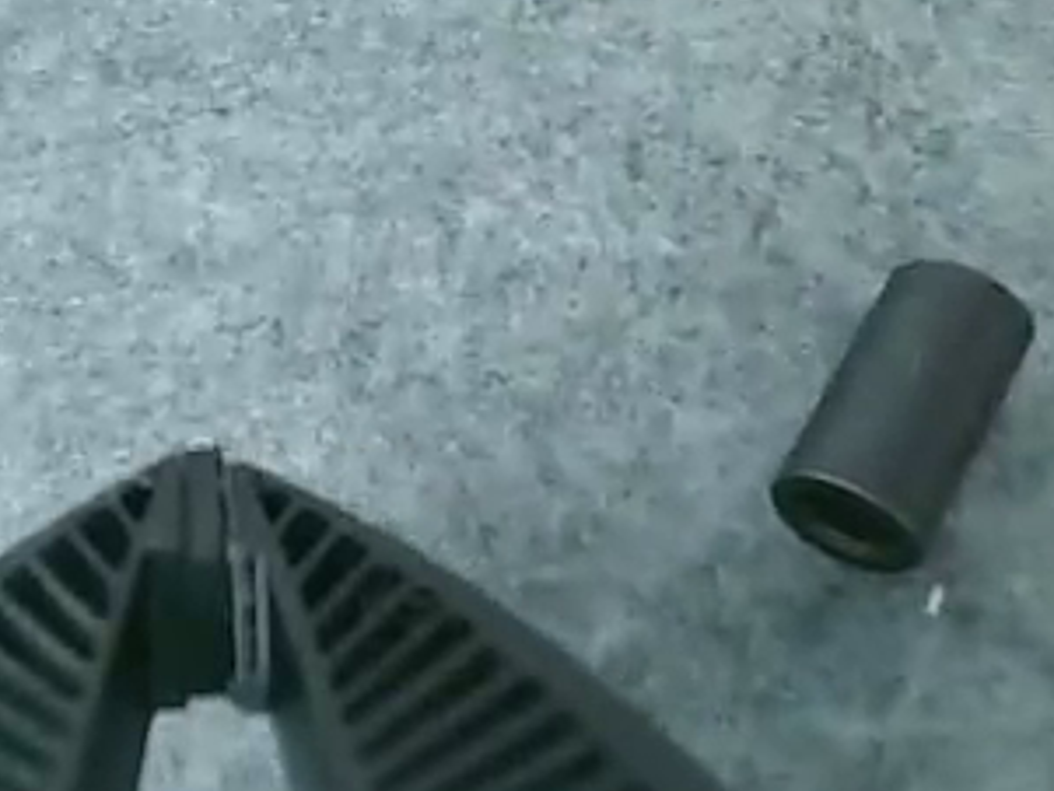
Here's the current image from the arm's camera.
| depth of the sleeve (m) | 0.18 |
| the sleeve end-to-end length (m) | 0.04 |
